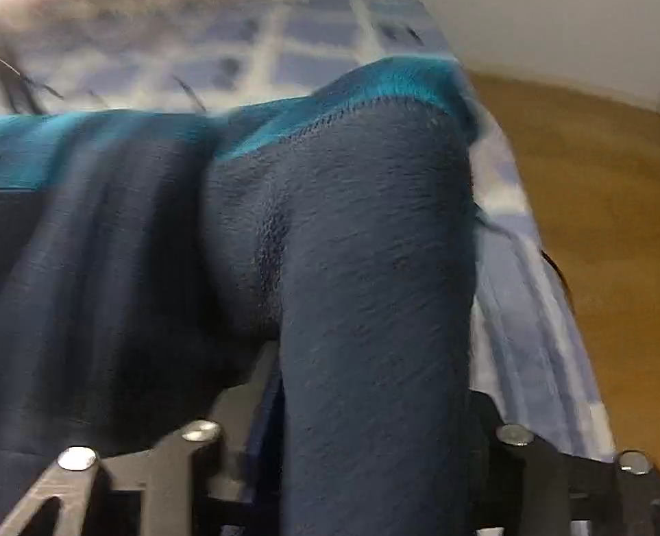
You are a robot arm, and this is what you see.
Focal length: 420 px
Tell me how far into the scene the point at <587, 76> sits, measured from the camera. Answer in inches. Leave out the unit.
46.9
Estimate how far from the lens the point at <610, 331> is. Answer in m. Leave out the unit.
0.593
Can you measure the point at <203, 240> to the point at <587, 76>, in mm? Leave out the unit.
1560
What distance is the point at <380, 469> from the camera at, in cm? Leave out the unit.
6.7
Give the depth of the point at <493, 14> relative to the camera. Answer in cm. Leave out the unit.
108.6
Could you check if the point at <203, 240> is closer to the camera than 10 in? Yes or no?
Yes
